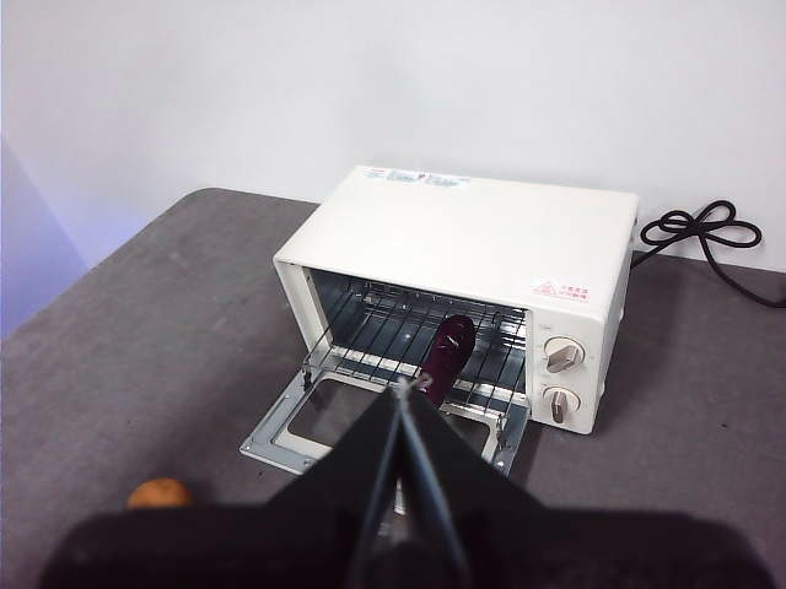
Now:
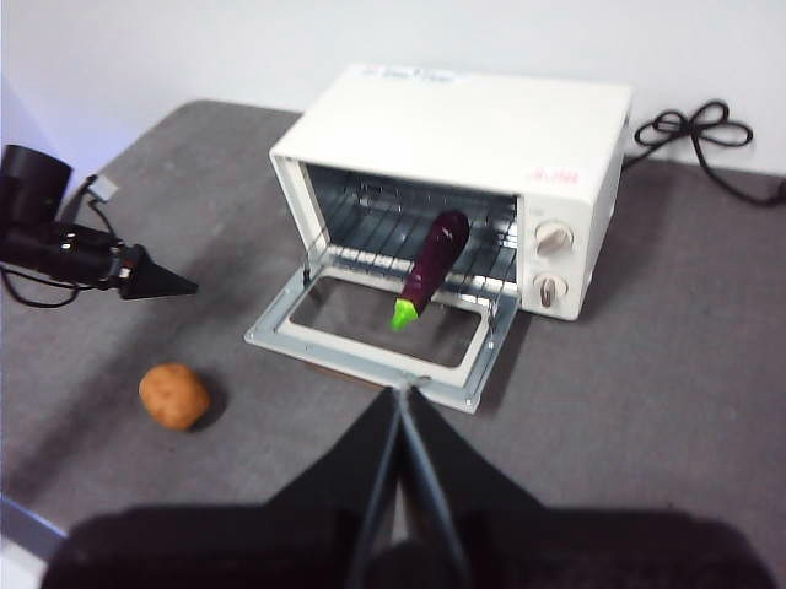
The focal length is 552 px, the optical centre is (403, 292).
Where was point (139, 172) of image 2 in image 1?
[144, 262]
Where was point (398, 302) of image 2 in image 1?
hidden
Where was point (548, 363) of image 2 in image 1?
[561, 481]
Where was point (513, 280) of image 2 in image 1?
[523, 390]
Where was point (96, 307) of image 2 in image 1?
[90, 407]
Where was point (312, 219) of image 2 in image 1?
[314, 318]
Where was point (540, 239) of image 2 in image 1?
[550, 354]
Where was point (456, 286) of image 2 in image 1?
[463, 394]
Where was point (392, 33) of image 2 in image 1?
[397, 133]
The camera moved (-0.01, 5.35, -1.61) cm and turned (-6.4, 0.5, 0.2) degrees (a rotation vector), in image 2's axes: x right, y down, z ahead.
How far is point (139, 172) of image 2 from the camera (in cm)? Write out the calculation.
Match in image 1: (144, 262)
Lens distortion: small
With the camera's turn undone = (144, 262) rotated by (6.4, -0.5, -0.2) degrees = (135, 200)
Disparity in y = 200 - 172 = 28 px
Pixels from centre = 200 - 292 = -92 px
Depth = (focal length * move down - pixels from centre * move ahead) / disparity = (552 * 5.35 - (-92) * (-1.61)) / 28 = (2953.2 - 148.12) / 28 = 2805.08 / 28 = 100.2 cm
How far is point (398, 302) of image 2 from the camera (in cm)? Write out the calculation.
Match in image 1: hidden, so can't triangulate
Depth ~ 59.1 cm
